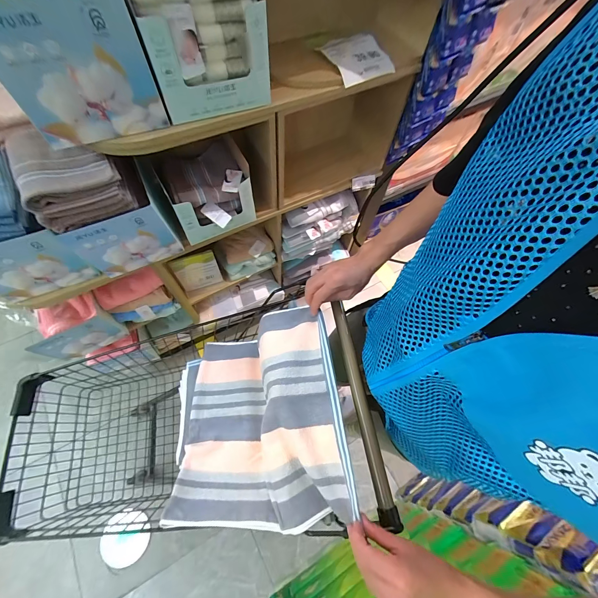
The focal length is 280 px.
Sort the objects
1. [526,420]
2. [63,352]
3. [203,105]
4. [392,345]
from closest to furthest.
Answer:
[526,420] → [392,345] → [203,105] → [63,352]

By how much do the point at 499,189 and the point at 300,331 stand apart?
39.6 cm

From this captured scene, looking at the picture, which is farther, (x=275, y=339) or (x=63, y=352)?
(x=63, y=352)

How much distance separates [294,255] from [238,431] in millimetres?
699

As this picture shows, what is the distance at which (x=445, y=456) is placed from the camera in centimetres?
39.8

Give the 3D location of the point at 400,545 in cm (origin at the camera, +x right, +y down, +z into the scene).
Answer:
(13.6, 33.1, 37.9)

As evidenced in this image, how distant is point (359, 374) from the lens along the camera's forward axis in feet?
1.81

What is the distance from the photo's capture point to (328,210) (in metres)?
1.00

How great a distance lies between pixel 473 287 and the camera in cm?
24.7

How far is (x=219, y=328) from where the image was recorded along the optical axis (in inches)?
50.90

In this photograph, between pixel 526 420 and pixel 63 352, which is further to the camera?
pixel 63 352

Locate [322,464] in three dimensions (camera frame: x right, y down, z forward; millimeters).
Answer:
(36, 266, 452)

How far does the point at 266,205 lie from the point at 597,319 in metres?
0.78

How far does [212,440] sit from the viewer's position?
0.60m

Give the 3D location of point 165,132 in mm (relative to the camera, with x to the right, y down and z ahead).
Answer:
(-252, -314, 528)

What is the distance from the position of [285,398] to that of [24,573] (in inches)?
58.95

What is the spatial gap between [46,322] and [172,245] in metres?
0.47

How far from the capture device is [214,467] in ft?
1.90

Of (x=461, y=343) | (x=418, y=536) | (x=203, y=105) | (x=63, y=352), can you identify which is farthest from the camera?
(x=63, y=352)

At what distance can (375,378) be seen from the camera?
1.333 ft

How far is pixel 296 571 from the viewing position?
3.685ft

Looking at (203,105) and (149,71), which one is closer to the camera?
(149,71)

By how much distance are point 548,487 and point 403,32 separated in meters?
0.97
